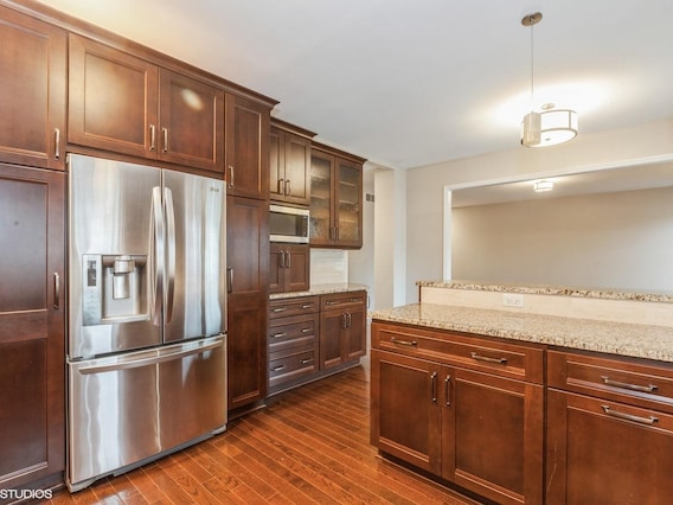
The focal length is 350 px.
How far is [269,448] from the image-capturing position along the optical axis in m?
2.34

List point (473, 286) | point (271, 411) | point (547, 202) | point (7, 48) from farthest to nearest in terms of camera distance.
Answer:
point (547, 202), point (271, 411), point (473, 286), point (7, 48)

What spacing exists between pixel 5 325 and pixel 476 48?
3109mm

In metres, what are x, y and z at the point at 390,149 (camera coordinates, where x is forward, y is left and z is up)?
(4.47, -0.68, 1.31)

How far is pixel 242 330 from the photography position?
2.73 m

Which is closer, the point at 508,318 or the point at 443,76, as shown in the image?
the point at 508,318

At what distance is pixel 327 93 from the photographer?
2.87 meters

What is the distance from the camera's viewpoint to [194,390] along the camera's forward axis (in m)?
2.33

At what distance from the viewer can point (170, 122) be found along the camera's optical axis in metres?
2.29

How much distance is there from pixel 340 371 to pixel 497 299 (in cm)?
220

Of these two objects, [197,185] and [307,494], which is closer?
[307,494]

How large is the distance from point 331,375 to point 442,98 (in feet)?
9.71

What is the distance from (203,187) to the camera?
239cm

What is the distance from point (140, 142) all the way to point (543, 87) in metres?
3.04

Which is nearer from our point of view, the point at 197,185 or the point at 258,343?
the point at 197,185

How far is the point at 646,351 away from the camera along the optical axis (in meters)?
1.39

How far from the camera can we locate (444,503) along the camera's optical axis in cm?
183

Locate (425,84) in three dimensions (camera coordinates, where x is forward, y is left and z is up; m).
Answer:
(2.75, -0.70, 1.32)

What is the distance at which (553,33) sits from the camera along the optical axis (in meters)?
2.13

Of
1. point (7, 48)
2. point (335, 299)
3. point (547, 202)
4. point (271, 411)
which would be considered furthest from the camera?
point (547, 202)

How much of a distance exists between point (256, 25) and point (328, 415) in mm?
2813

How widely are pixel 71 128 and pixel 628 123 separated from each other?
15.9 ft

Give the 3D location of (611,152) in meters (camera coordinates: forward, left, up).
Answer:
(3.86, -3.02, 1.10)
